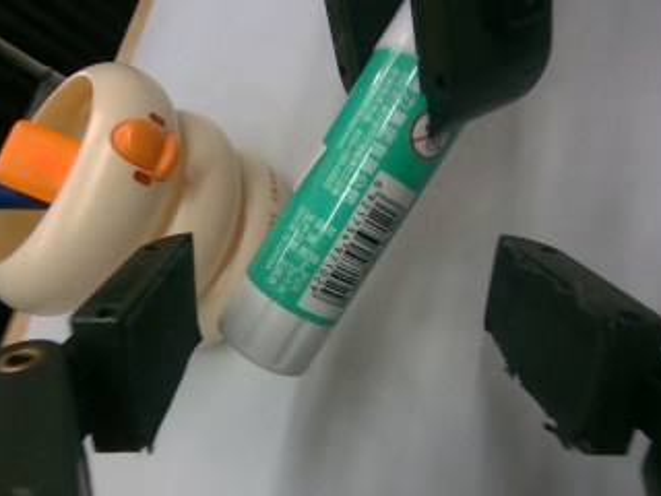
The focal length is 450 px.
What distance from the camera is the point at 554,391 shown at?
79mm

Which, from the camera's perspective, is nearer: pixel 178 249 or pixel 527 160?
pixel 178 249

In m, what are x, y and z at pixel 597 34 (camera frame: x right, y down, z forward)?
(0.092, -0.074, 0.161)

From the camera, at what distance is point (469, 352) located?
0.147 m

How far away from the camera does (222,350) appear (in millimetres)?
212

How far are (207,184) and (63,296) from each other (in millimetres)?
63

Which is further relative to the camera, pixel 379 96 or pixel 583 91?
pixel 583 91

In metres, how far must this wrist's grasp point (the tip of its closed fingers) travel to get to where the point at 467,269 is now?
0.063

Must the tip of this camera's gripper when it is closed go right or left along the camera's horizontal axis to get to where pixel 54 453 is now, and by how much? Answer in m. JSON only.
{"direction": "left", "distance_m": 0.033}

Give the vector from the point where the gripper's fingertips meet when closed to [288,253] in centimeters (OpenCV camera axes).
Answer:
(-1.1, -0.7, -1.8)

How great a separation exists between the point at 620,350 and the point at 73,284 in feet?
0.482

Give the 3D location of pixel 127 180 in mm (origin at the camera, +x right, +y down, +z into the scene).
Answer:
(-65, -21, 138)

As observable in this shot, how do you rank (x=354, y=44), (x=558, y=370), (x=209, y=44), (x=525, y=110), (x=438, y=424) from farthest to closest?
(x=209, y=44)
(x=525, y=110)
(x=438, y=424)
(x=354, y=44)
(x=558, y=370)

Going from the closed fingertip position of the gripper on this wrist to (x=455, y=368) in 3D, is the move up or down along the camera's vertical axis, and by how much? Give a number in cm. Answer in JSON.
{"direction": "down", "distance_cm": 3.1}

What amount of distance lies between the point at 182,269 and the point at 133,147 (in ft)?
0.222

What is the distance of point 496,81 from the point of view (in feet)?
0.271

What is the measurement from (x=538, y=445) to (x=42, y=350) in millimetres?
126

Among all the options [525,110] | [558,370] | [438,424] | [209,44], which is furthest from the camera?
[209,44]

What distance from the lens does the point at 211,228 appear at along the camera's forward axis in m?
0.165

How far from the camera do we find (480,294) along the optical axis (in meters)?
0.152

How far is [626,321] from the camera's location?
6.7cm

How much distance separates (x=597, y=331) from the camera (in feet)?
0.223

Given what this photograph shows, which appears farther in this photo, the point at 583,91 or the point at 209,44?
the point at 209,44

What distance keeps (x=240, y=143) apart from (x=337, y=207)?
0.187 m

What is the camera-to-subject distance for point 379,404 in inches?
6.23

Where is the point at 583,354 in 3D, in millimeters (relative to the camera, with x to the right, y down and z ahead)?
(39, 16, 71)

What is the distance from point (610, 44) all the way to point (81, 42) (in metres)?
2.454
